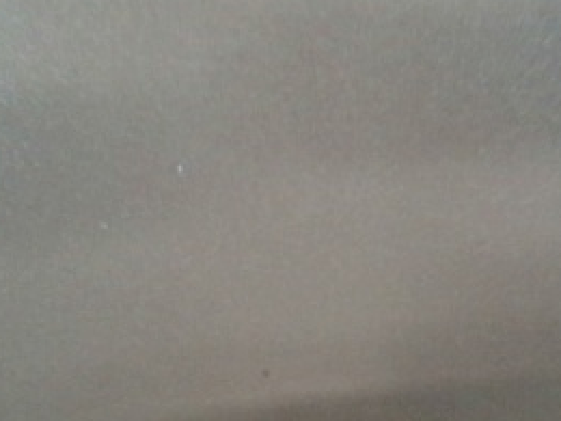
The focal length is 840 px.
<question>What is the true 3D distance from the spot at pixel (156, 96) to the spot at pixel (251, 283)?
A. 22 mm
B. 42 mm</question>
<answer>B.</answer>
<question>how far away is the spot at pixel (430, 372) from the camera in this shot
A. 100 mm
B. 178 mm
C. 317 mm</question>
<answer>B.</answer>
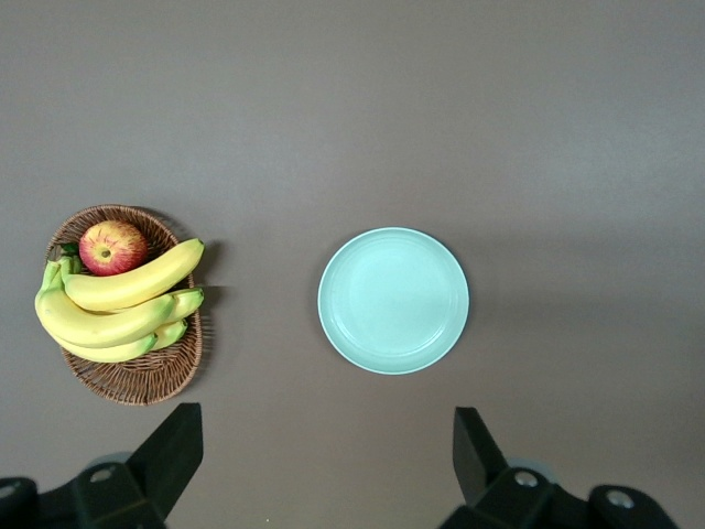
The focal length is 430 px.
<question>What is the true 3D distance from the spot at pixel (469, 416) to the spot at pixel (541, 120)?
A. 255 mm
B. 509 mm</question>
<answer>B.</answer>
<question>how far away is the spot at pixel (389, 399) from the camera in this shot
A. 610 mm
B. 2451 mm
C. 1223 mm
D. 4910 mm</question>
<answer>A.</answer>
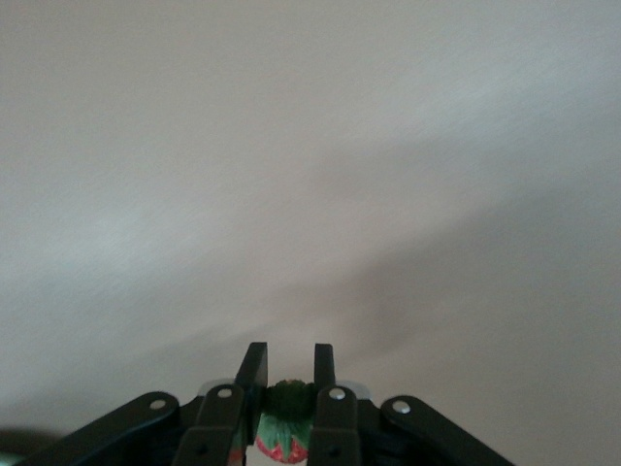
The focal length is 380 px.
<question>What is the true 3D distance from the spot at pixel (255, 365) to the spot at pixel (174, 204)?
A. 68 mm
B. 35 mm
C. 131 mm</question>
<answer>C.</answer>
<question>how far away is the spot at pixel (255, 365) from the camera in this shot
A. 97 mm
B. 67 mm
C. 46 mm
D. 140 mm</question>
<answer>D.</answer>
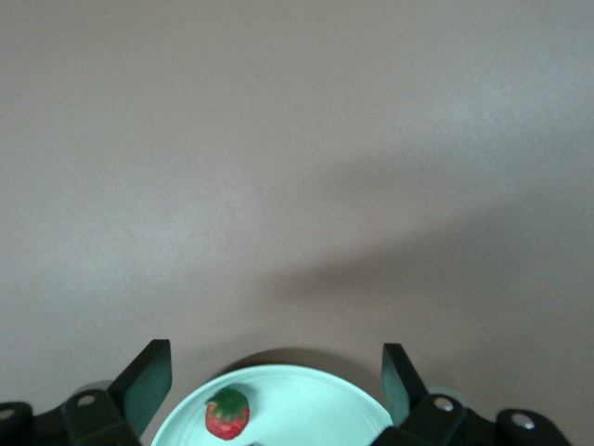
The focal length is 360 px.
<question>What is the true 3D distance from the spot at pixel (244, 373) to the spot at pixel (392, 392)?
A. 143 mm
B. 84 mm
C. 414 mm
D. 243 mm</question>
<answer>A.</answer>
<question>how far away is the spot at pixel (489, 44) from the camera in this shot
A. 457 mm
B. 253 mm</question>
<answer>B.</answer>
